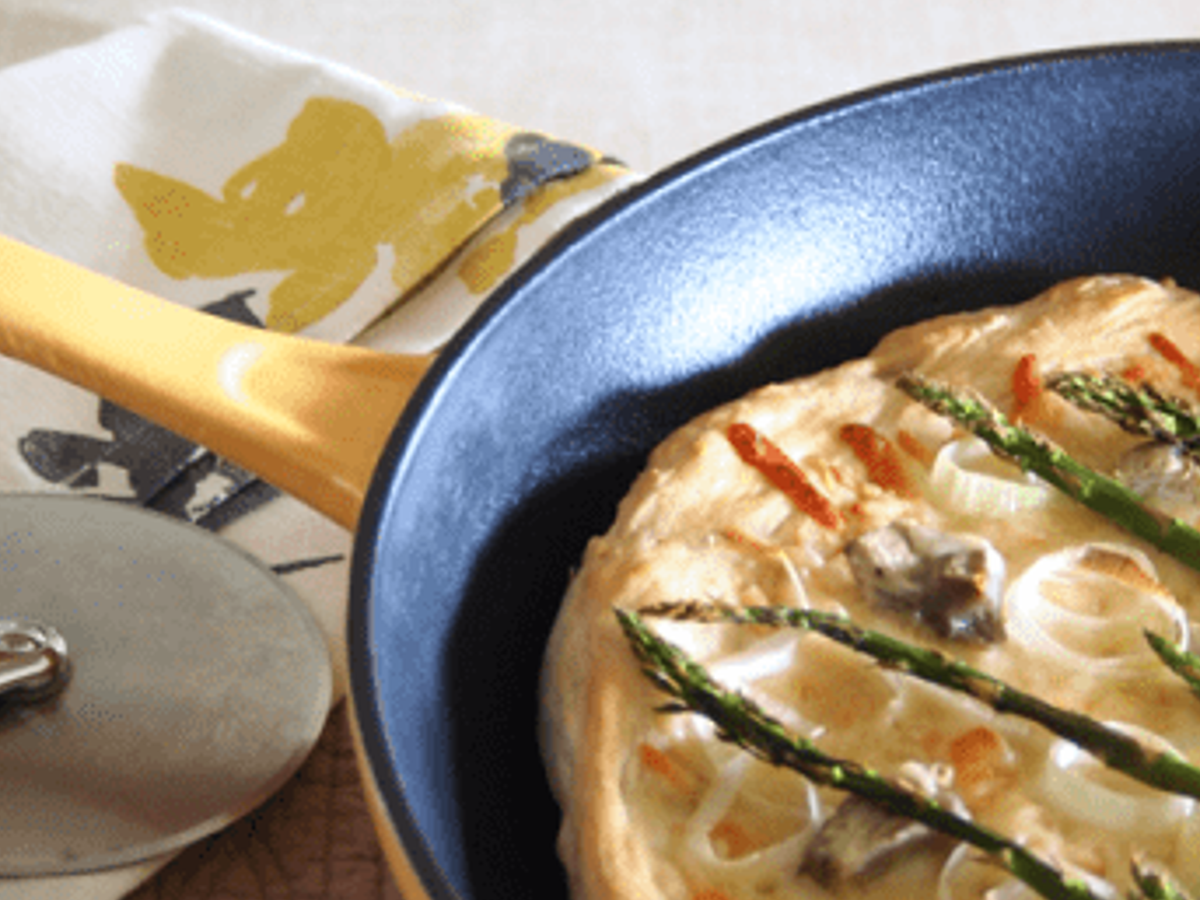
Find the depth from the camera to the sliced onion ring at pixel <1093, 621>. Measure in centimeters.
51.7 cm.
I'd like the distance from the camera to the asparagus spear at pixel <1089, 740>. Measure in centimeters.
48.0 cm.
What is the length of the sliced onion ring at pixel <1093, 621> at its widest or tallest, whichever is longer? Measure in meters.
0.032 m.
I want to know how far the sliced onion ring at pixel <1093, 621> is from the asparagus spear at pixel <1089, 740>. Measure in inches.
1.6 in.
